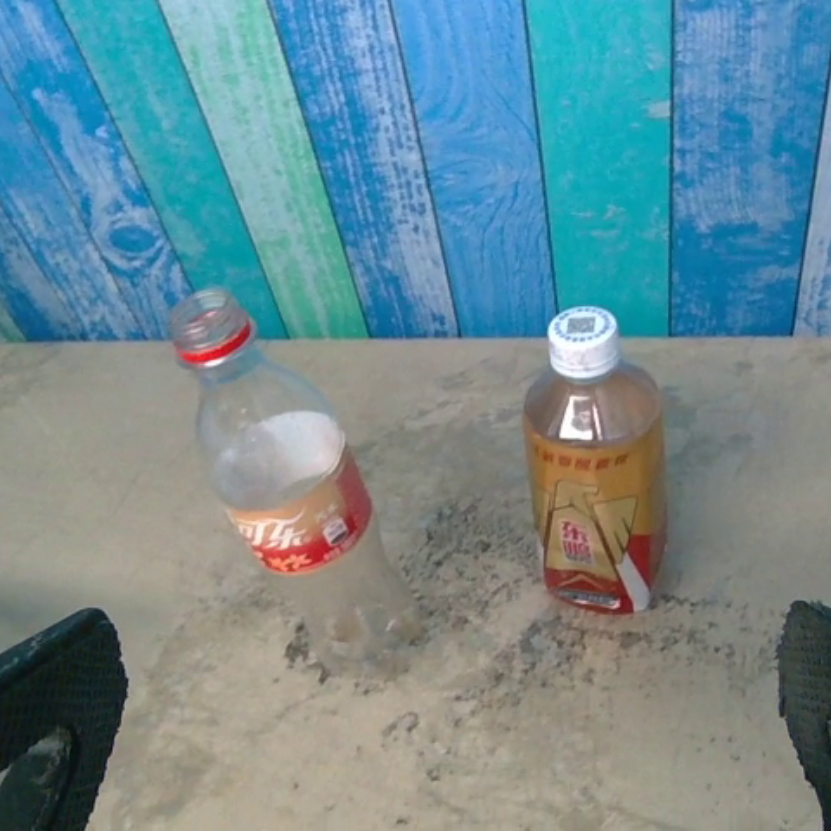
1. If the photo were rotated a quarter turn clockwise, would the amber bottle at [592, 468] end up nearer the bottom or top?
bottom
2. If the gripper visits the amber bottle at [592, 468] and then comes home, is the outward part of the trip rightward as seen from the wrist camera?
yes
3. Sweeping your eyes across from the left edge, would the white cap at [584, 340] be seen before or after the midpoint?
after
